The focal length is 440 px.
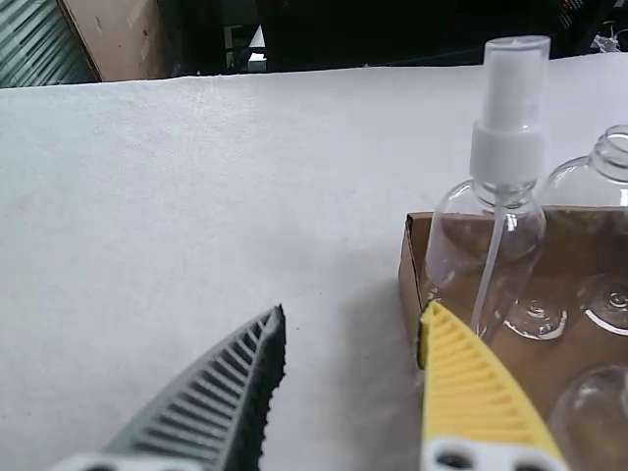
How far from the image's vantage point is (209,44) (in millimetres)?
1486

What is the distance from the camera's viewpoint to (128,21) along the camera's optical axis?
3.571 feet

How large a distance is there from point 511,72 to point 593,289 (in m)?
0.16

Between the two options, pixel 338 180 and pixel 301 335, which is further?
pixel 338 180

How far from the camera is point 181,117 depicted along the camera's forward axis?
1.265 feet

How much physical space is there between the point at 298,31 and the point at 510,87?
1.646 ft

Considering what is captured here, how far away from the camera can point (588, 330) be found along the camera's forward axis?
0.24 m

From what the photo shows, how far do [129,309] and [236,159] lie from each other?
0.470 ft

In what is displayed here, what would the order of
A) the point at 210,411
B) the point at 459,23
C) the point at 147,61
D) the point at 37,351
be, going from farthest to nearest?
the point at 147,61
the point at 459,23
the point at 37,351
the point at 210,411

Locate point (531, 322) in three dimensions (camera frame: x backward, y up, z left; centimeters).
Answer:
(-24.0, -4.6, -11.7)

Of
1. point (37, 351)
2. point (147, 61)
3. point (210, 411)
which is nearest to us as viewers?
point (210, 411)

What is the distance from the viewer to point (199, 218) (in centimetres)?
30.2

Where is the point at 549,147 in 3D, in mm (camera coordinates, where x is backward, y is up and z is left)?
(-346, 70, -182)

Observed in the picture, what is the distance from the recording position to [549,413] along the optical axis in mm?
209

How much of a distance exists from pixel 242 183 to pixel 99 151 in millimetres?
126

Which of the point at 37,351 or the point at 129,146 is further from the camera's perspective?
the point at 129,146

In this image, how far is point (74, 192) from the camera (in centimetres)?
32.3

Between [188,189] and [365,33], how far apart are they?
370 millimetres

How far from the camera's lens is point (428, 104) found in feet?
1.28

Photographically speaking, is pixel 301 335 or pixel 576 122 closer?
pixel 301 335

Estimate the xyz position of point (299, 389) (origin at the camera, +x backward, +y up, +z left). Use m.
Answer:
(-0.221, -0.075, 0.007)

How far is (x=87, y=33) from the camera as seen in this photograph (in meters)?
0.93

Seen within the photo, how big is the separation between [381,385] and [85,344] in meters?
0.16
